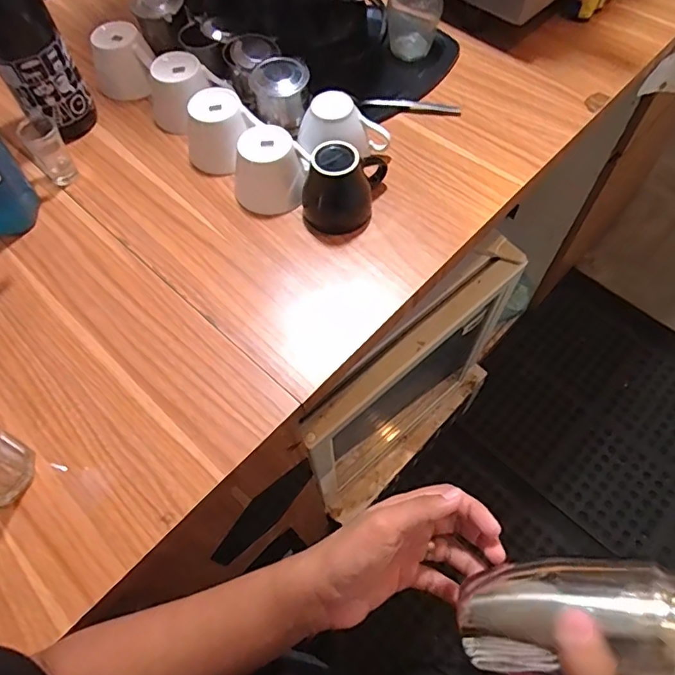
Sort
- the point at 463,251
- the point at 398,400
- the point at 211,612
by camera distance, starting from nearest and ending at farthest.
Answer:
the point at 211,612, the point at 463,251, the point at 398,400

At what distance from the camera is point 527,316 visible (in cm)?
161.5

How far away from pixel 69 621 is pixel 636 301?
5.883ft

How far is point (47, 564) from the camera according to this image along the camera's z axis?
432mm

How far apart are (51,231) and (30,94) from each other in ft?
0.550

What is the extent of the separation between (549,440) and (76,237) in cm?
132.0

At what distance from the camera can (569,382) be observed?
153.9cm

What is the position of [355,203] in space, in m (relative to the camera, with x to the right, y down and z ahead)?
(0.020, -0.147, 0.565)

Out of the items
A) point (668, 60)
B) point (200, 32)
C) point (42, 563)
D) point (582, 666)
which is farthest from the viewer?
point (668, 60)

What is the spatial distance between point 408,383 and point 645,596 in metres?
0.930

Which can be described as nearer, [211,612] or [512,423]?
[211,612]

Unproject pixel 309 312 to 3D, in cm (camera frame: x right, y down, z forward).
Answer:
(-2.9, -2.6, 53.2)

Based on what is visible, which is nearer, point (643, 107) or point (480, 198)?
point (480, 198)

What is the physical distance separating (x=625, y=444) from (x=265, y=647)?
1.399 metres

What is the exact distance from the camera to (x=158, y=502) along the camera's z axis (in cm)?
44.6

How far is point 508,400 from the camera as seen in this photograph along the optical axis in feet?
4.933

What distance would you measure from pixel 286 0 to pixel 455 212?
1.276 feet

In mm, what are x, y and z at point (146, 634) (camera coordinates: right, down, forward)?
(-134, 210, 362)

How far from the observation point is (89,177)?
0.638 meters

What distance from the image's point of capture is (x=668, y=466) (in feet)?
4.610

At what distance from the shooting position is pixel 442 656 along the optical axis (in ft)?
4.171

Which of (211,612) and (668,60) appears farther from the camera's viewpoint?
(668,60)

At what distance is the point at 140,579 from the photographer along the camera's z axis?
43.3 cm
